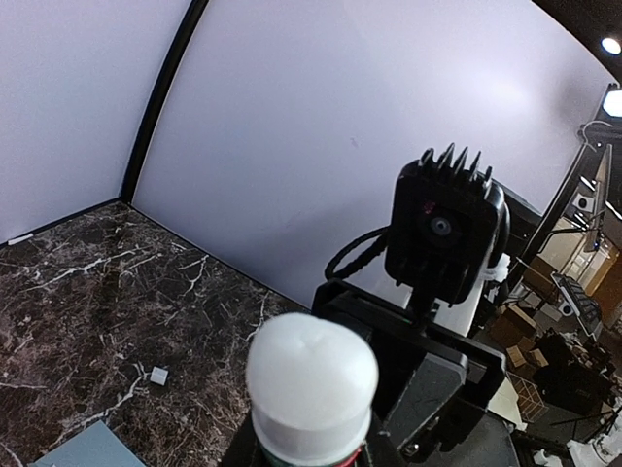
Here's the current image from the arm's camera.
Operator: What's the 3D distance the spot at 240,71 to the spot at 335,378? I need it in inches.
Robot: 32 in
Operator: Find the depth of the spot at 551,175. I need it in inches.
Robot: 25 in
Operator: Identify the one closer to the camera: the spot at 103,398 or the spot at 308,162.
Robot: the spot at 103,398
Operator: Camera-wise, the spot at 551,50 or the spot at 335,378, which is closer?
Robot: the spot at 335,378
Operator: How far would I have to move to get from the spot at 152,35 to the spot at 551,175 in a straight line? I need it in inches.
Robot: 39 in
